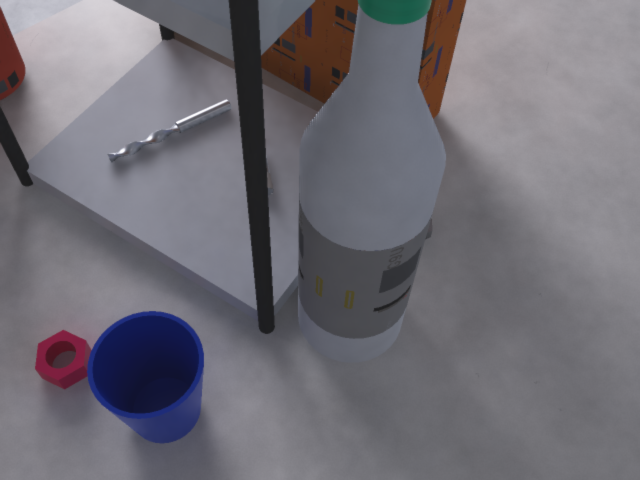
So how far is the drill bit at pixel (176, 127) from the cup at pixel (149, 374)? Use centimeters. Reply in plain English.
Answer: It comes to 20.8 cm.
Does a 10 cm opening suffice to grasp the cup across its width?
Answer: Yes
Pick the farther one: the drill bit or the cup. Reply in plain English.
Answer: the drill bit
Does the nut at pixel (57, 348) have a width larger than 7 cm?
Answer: No
